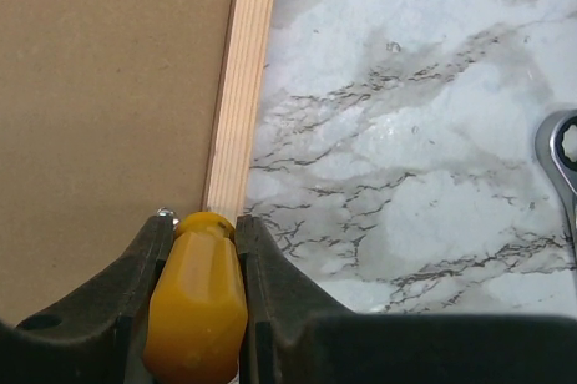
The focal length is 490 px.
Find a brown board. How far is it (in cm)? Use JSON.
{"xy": [28, 15], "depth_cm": 20.2}
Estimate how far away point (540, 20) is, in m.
0.231
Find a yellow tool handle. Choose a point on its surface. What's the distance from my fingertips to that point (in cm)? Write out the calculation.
Where the fingertips would meet: pixel (208, 229), depth ≈ 14.9 cm
Yellow tool handle: pixel (198, 308), depth ≈ 8.2 cm
Forward = object depth - fingertip depth = 8.2 - 14.9 = -6.7 cm
Right of the fingertips ≈ 0.1 cm
Down from the fingertips ≈ 0.4 cm
Straight-line distance = sqrt(forward^2 + right^2 + down^2) = sqrt((-6.7)^2 + 0.1^2 + 0.4^2) = 6.7 cm
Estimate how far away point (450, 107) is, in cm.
22.9
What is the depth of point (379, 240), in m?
0.228
